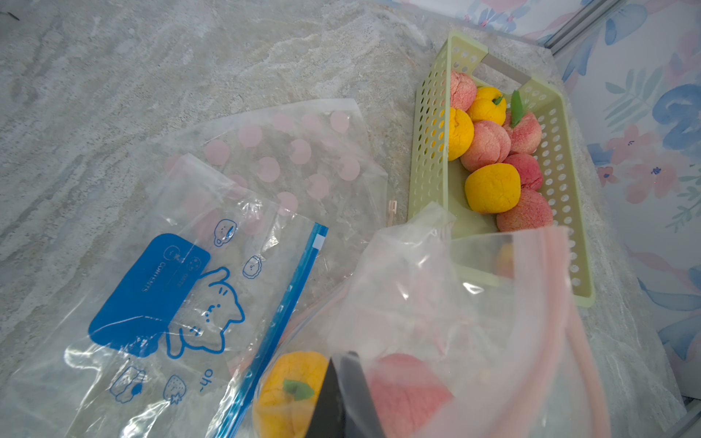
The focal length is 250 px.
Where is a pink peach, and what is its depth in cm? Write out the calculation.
Position in the image: (490, 146)
Opposite edges: (472, 142), (506, 156)
Size in the image = sqrt((506 - 472)**2 + (156 - 142)**2) = 37 px
Real size ~ 5.1 cm
Depth = focal length * real size / size in the image = 250 * 5.1 / 37 = 34.5 cm
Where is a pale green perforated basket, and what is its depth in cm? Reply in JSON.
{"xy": [439, 177], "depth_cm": 26.2}
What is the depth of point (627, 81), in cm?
49.7
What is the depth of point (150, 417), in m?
0.193
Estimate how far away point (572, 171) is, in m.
0.330
